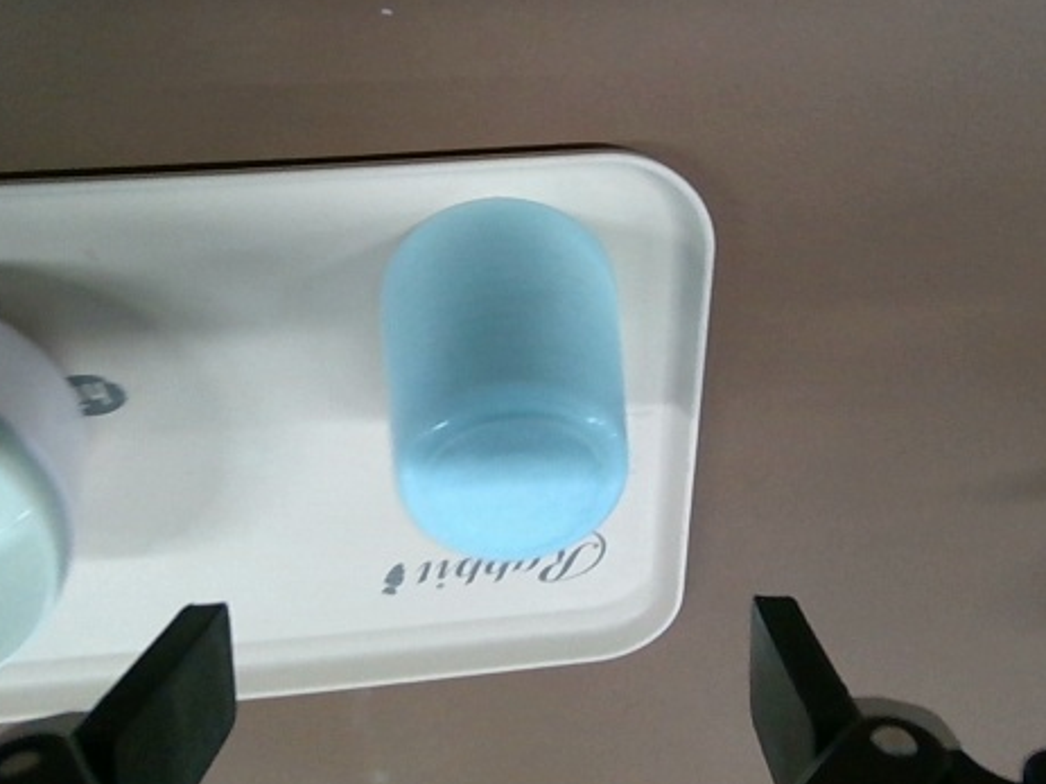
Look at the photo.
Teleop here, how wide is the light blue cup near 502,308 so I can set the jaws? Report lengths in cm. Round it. ~6 centimeters
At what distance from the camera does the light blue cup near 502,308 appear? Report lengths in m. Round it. ~0.22 meters
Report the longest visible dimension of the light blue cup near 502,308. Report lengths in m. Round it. ~0.10 meters
